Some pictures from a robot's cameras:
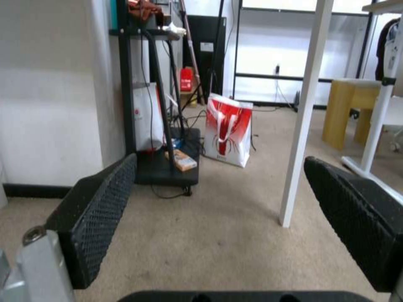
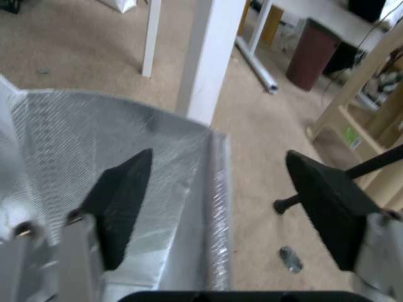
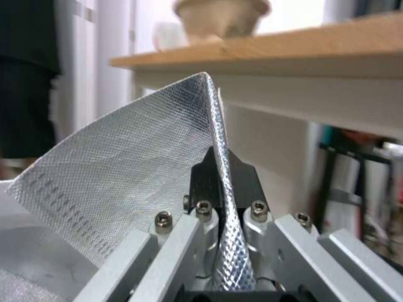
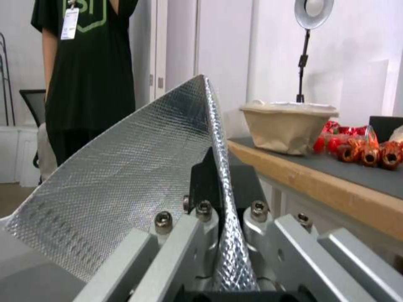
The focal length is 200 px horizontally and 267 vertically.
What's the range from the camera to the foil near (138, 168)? 0.2m
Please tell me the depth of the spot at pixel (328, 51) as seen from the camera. 0.9m
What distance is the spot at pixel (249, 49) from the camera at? 1.5m
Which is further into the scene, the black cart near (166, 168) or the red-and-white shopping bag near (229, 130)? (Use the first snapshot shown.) The red-and-white shopping bag
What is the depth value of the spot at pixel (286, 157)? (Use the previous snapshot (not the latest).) 0.9m
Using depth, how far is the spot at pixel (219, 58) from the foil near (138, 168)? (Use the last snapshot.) 1.3m
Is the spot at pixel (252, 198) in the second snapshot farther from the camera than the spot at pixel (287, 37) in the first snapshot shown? No
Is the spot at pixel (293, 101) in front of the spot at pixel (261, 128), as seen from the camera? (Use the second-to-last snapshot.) Yes
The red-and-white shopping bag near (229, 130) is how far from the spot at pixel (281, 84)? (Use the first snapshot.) 2.0m
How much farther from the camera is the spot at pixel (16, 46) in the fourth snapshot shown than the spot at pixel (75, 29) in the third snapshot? 1.6m
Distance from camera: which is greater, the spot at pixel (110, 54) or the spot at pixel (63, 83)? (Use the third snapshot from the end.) The spot at pixel (110, 54)
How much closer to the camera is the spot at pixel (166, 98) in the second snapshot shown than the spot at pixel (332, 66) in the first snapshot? 2.1m
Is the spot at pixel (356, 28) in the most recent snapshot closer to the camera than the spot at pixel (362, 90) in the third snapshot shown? No
